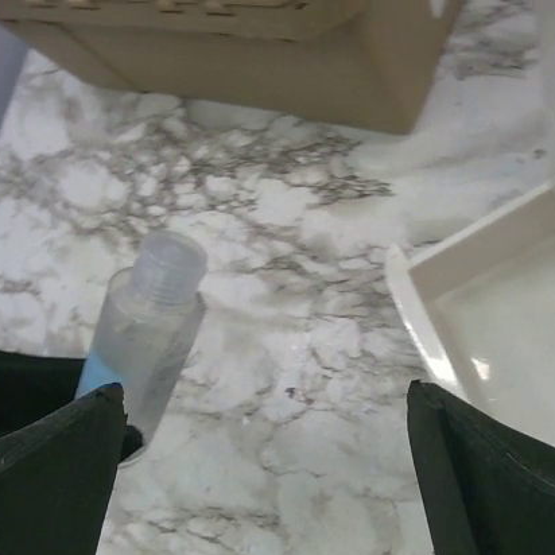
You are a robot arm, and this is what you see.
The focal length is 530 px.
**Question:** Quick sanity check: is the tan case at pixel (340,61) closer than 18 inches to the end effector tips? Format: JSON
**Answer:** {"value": true}

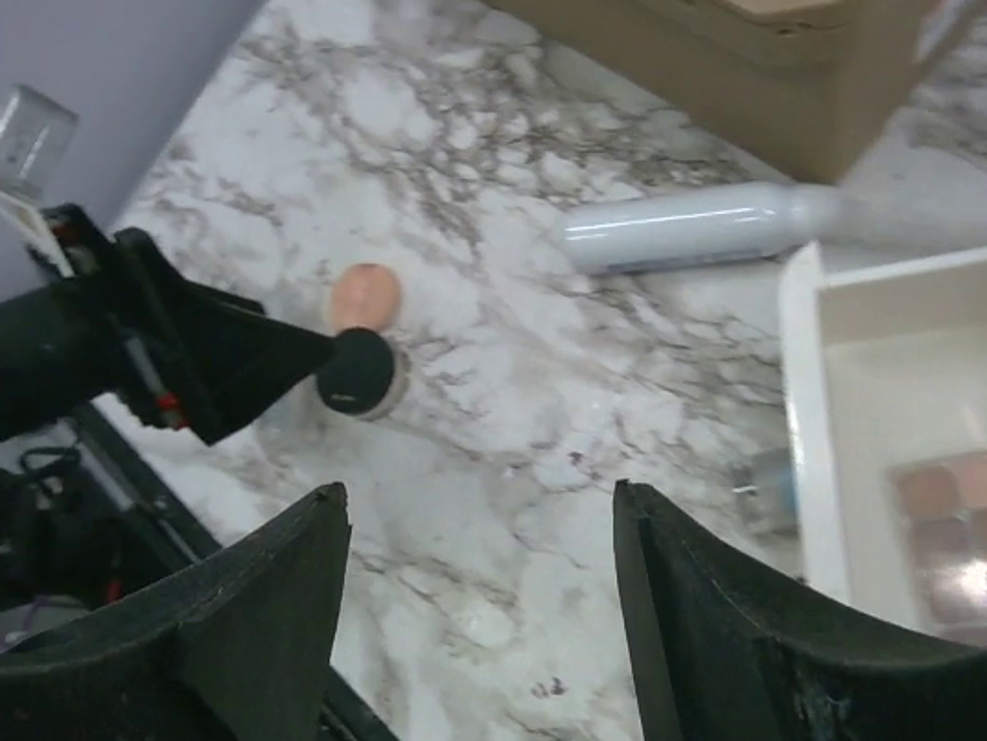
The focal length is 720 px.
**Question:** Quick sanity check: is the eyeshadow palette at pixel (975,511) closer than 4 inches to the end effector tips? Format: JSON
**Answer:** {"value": false}

